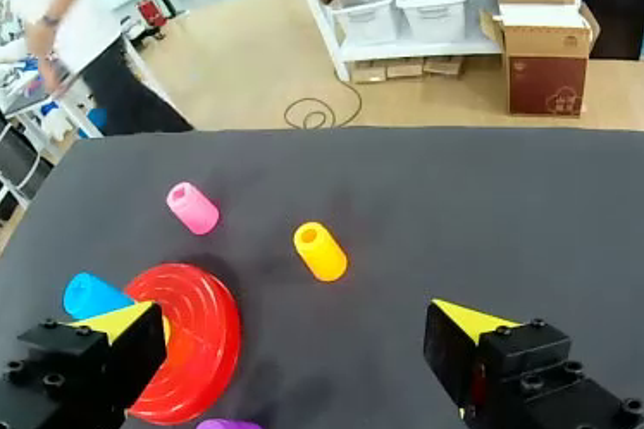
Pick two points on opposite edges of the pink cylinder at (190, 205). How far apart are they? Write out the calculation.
True size ≈ 6.5 cm
Edge pixels: (173, 188), (213, 228)
Apparent size = √((213 − 173)² + (228 − 188)²) = 57 px
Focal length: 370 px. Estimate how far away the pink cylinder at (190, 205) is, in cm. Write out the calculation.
Depth = focal length × true size ÷ apparent size = 370 × 6.5 ÷ 57 = 42.2 cm
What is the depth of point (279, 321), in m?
0.31
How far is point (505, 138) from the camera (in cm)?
33.9
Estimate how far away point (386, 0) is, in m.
1.46
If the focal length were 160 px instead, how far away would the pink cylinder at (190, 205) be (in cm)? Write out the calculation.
Depth = focal length × true size ÷ apparent size = 160 × 6.5 ÷ 57 = 18.2 cm
